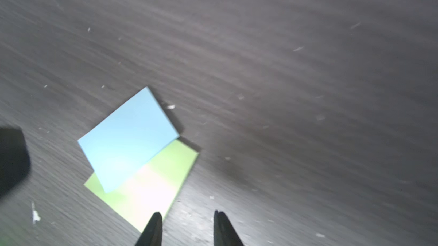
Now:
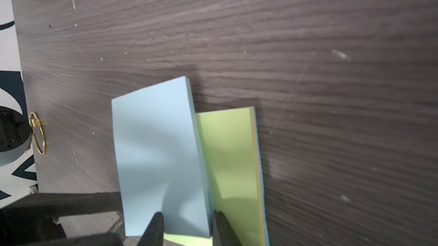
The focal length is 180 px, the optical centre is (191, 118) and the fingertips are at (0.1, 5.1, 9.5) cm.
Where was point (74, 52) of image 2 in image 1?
[50, 5]
